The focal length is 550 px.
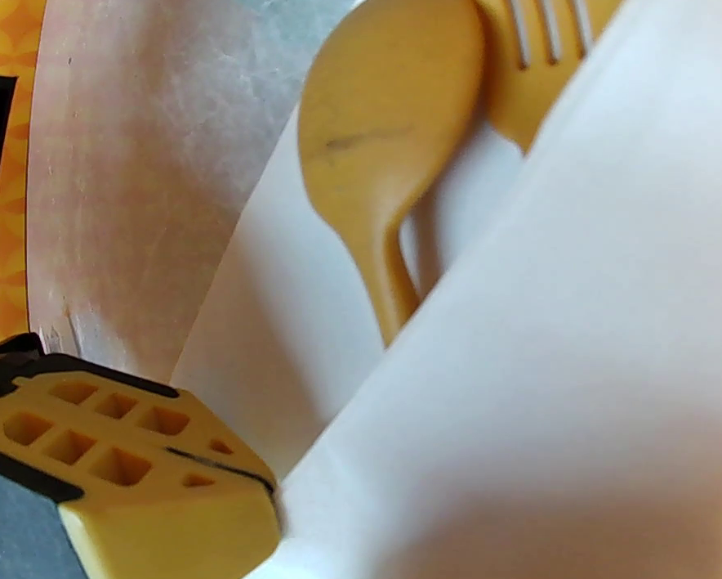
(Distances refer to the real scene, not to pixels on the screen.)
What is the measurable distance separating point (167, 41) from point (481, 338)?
14.9 centimetres

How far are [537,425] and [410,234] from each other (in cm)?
3.4

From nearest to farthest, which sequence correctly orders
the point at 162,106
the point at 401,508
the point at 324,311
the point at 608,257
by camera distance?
the point at 608,257 → the point at 401,508 → the point at 324,311 → the point at 162,106

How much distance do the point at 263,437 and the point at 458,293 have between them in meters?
0.078

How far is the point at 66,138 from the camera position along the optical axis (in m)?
0.276

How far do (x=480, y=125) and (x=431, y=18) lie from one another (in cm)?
1.6

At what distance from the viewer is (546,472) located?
64mm

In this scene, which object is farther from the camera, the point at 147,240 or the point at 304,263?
the point at 147,240

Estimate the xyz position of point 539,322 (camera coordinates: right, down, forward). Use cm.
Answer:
(2.1, 0.4, 6.3)

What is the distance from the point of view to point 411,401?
77 millimetres

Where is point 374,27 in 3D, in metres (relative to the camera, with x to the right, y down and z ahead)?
(0.002, -0.037, 0.071)

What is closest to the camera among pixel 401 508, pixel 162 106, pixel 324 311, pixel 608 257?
pixel 608 257

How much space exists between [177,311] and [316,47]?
9.3 cm

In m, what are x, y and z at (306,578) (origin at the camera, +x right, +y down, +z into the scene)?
(-0.011, 0.059, 0.102)

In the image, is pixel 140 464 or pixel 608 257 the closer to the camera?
pixel 608 257

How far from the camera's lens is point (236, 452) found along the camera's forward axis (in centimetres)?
10.2

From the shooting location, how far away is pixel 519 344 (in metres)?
0.065

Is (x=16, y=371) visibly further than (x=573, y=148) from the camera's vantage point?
Yes

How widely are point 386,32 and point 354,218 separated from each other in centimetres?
2.7

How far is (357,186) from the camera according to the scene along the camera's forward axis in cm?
7.3

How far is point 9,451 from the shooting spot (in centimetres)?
8.0

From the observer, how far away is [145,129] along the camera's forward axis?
6.90 inches

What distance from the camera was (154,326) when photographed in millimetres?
178
